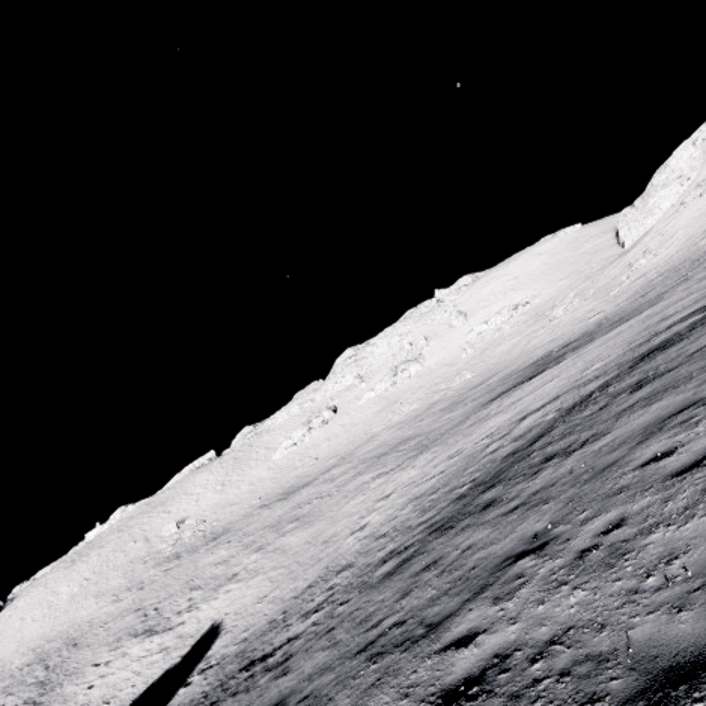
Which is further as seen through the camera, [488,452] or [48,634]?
[48,634]

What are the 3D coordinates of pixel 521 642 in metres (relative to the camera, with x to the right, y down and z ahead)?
(1.75, 3.04, 4.94)

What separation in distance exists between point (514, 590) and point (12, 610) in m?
84.5

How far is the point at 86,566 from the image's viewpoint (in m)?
62.8

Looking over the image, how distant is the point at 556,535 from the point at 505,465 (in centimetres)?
838

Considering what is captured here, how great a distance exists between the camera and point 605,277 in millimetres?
57554

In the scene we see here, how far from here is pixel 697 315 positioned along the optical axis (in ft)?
58.4

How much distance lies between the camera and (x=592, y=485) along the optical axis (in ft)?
26.8

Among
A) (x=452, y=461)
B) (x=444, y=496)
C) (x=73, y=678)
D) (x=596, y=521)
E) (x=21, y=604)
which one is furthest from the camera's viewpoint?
(x=21, y=604)

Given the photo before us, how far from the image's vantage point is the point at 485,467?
56.9 ft

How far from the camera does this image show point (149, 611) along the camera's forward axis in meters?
37.7

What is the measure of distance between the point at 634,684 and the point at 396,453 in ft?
123

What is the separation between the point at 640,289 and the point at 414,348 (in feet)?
123

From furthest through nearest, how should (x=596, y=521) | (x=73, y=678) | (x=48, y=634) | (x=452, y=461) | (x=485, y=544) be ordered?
(x=48, y=634) → (x=73, y=678) → (x=452, y=461) → (x=485, y=544) → (x=596, y=521)

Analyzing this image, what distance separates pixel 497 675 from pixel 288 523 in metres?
38.5

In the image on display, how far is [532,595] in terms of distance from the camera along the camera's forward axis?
5.77m

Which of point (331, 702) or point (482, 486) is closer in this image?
point (331, 702)

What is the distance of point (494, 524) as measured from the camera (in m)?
10.0

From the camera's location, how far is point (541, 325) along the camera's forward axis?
193 feet

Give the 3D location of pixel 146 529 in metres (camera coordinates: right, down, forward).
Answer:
(-30.52, 26.23, 66.34)

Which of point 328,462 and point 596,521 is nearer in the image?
point 596,521

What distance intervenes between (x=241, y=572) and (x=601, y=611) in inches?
1394

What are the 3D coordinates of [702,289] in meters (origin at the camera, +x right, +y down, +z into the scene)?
(15.86, -2.67, 24.14)
